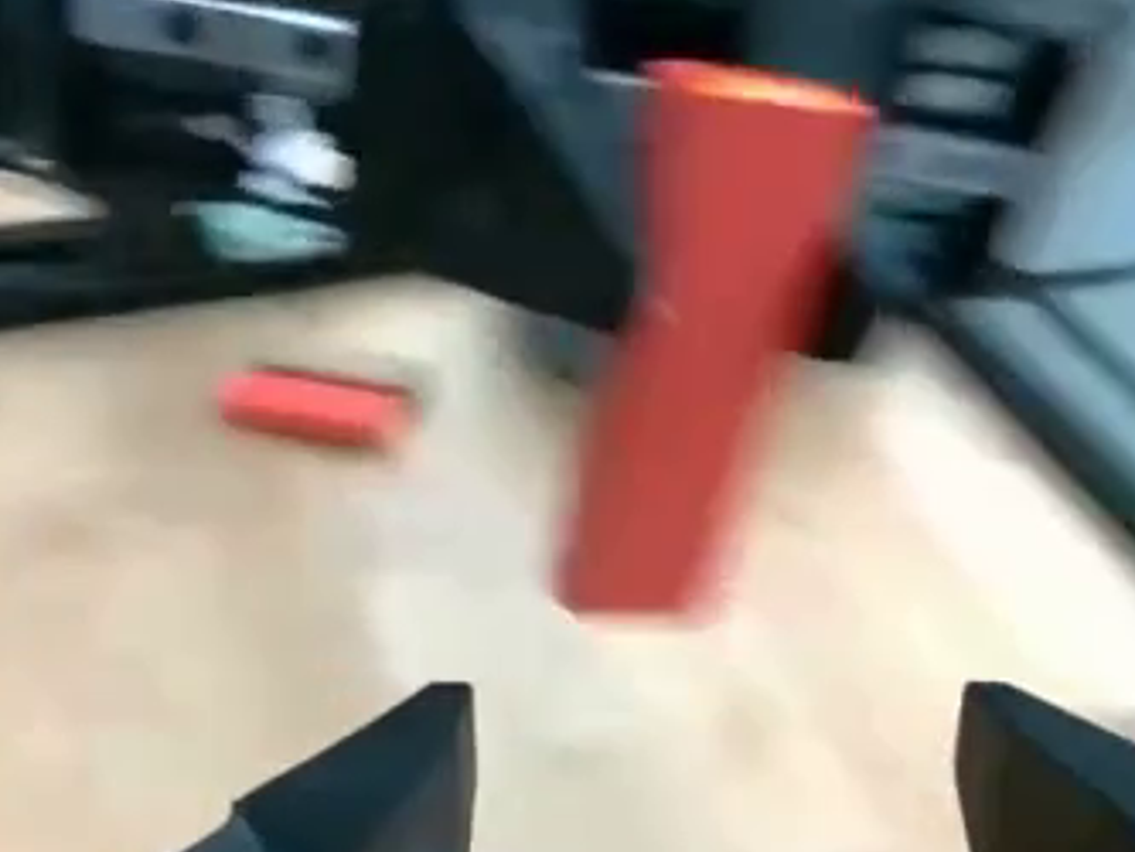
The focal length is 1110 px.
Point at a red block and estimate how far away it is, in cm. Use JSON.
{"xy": [758, 138], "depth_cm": 12.6}
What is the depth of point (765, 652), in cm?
40.4
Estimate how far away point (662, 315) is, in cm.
13.1
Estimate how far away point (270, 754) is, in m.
0.36
